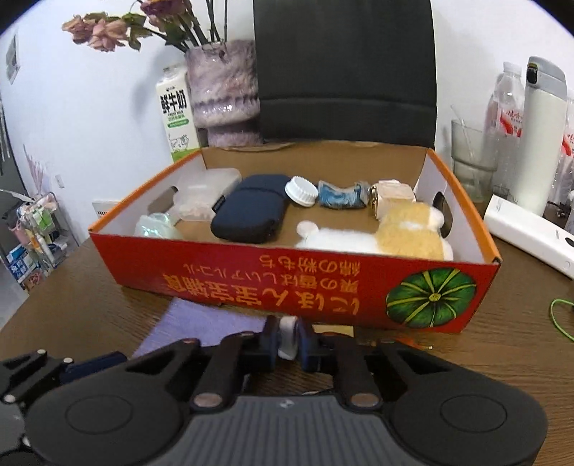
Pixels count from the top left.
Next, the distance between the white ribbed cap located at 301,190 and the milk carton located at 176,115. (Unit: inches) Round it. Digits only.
13
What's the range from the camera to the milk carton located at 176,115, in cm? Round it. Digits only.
42
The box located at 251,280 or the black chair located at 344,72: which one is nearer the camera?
box
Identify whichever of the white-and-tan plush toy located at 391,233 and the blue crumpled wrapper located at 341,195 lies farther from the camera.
blue crumpled wrapper
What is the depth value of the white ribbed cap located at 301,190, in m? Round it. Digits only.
0.31
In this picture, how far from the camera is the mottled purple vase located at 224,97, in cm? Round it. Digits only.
35
